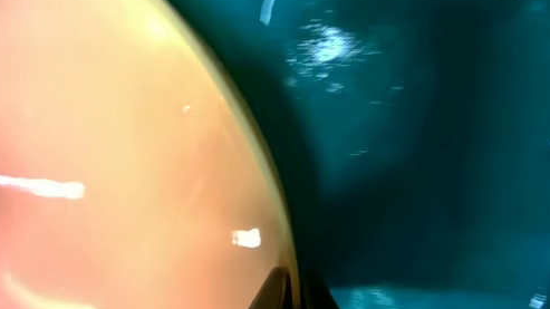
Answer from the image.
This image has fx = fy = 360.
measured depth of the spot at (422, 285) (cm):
8.9
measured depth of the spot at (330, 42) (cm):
7.8
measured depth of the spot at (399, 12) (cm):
7.2
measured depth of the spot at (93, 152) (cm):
10.7
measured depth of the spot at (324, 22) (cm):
7.7
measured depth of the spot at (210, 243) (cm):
10.3
